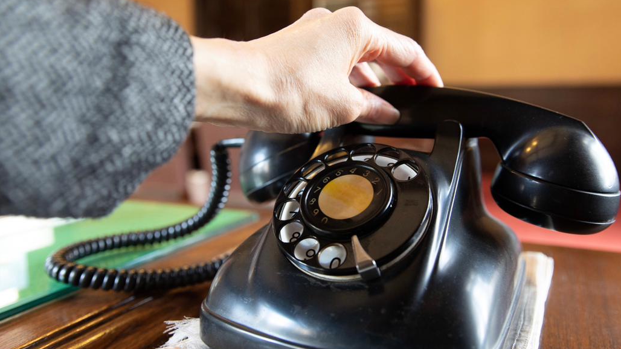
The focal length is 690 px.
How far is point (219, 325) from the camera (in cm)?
38.7
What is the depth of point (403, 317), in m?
0.353
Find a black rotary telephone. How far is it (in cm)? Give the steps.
Location: (383, 248)
Edges: (55, 275), (615, 179)
Size in pixels = √((615 - 55)² + (275 - 179)²) = 568 px
Actual size ≈ 33.6 cm
Depth = focal length × actual size / size in pixels = 690 × 33.6 / 568 = 40.8 cm
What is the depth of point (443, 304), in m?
0.358
